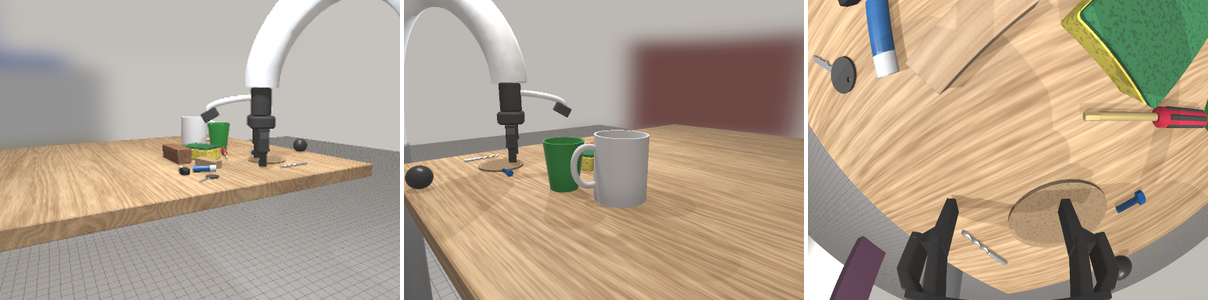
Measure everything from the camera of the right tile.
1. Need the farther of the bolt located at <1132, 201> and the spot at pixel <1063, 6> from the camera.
the bolt located at <1132, 201>
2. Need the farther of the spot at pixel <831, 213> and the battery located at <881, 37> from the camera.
the spot at pixel <831, 213>
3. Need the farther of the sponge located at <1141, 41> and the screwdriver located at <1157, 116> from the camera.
the screwdriver
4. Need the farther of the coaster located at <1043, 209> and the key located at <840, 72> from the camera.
the coaster
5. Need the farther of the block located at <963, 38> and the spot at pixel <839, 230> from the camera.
the spot at pixel <839, 230>
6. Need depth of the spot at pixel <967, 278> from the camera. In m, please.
1.782 metres
